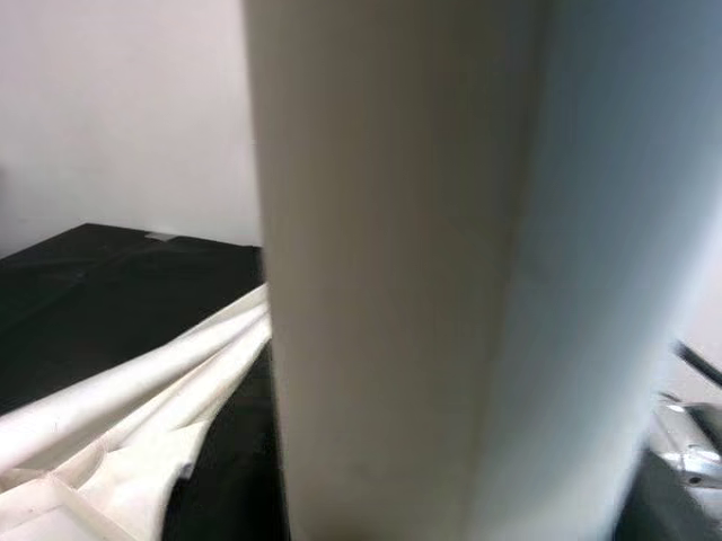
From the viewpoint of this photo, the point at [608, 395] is 2 inches away.
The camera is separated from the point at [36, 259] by 31 inches.
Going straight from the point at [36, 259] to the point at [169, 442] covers 25 inches.
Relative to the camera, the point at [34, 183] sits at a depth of 29 inches.
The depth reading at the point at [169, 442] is 13 inches.
